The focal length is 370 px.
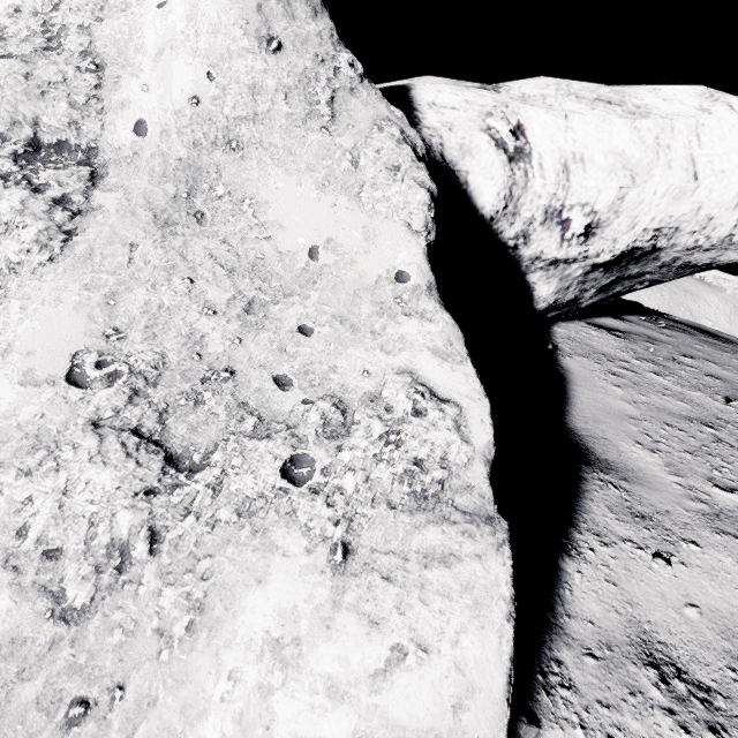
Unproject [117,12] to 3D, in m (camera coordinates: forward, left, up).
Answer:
(1.72, 1.18, 1.67)

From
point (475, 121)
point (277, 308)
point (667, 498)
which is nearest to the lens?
point (277, 308)

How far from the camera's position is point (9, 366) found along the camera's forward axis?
1.25 metres

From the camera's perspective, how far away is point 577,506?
185 cm

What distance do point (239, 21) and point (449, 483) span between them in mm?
2109

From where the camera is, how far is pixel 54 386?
1.22 meters

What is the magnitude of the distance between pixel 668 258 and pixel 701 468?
2.15m

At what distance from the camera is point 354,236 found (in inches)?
68.4

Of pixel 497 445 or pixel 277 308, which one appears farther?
pixel 497 445

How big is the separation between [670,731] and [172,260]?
2.40 metres

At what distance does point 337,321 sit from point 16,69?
68.4 inches

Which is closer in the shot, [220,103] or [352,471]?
[352,471]

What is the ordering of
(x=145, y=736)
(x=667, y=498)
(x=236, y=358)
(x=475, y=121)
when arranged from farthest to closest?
(x=475, y=121)
(x=667, y=498)
(x=236, y=358)
(x=145, y=736)

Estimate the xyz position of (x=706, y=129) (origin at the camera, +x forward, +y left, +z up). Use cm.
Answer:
(286, -262, 186)

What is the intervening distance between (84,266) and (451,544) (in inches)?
65.9

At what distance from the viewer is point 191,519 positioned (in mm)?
1093

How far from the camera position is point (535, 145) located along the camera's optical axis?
2783 millimetres

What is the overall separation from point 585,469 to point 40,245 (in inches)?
111

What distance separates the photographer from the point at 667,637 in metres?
1.36

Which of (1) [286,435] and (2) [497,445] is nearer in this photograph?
(1) [286,435]

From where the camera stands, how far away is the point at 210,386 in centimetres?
137

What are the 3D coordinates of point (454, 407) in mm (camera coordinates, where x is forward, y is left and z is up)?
(1343, -313, -141)

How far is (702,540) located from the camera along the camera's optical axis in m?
1.72
